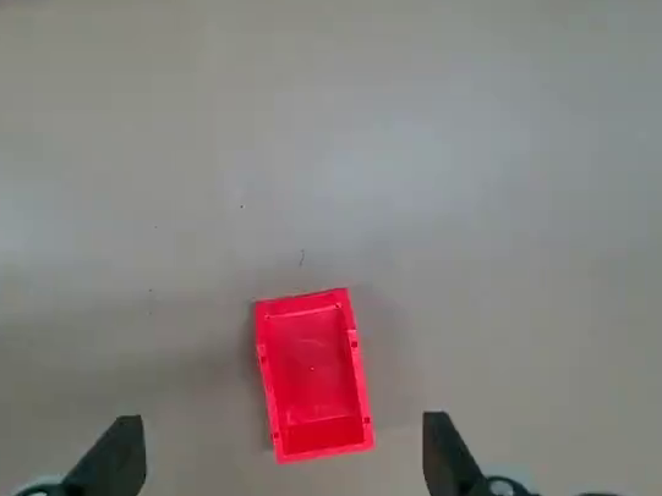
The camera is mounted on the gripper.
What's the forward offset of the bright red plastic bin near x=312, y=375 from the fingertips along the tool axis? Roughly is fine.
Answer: 42 centimetres
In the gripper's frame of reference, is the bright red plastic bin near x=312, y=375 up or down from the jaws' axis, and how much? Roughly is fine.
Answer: down by 15 centimetres
